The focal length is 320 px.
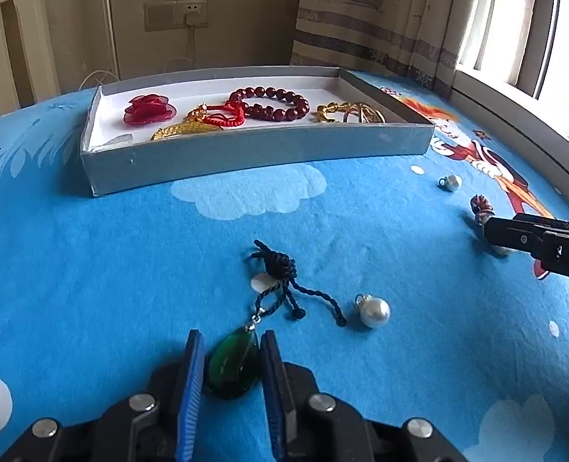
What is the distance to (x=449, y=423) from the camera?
10.9 cm

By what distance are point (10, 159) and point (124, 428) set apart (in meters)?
0.29

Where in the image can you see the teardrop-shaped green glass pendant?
(233,368)

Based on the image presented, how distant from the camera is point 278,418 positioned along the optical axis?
7.2cm

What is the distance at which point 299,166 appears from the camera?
232 mm

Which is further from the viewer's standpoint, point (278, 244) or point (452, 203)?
point (452, 203)

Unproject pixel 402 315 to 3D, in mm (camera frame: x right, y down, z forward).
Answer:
(60, 40, 148)

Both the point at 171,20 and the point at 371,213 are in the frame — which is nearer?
the point at 371,213

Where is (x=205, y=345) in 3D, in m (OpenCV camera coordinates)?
(-0.032, 0.047, 0.123)

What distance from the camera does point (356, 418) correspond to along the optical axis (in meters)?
0.07

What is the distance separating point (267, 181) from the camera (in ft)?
0.70

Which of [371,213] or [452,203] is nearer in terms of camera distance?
[371,213]

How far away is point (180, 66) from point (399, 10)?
0.60m

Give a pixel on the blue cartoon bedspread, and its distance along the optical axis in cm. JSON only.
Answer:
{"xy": [76, 286], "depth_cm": 13.3}

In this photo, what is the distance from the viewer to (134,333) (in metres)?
0.12

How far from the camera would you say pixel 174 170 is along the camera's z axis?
0.20m

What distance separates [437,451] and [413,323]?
9.4cm

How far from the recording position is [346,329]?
139mm

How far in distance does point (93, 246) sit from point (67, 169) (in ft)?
0.33
